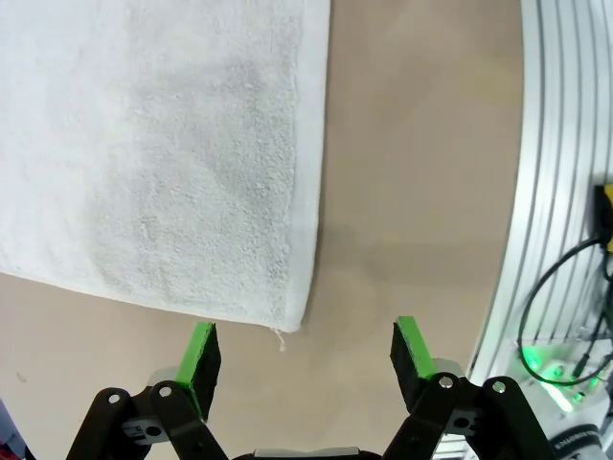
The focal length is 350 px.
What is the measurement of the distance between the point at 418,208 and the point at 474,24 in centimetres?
13.1

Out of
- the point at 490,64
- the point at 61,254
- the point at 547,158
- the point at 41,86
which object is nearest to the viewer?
the point at 490,64

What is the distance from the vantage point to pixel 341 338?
24.9 centimetres

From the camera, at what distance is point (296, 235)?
22.9 cm

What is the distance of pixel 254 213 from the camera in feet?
0.74

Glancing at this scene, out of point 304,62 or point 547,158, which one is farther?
point 547,158

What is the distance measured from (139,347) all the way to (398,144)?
0.858 ft

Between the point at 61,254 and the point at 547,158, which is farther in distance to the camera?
the point at 547,158

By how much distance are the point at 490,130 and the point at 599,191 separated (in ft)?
0.90

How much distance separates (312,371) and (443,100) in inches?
8.54

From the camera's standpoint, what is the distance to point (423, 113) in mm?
200

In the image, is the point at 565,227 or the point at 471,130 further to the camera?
the point at 565,227

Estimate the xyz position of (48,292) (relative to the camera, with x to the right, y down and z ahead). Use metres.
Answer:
(-0.245, 0.053, 0.265)

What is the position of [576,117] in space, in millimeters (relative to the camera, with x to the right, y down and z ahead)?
(318, -140, 304)

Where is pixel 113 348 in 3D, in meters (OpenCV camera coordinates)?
(-0.175, 0.102, 0.273)

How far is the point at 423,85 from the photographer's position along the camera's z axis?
194mm

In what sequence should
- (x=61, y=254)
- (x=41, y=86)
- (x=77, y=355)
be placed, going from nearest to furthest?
(x=41, y=86) < (x=61, y=254) < (x=77, y=355)

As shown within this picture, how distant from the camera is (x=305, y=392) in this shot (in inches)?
10.48

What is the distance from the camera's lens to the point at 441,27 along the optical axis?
18.2 cm

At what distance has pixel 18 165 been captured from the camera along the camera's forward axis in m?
0.23

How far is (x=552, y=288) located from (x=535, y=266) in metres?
0.05

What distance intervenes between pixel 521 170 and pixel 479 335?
0.20 metres

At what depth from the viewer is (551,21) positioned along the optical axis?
274 millimetres
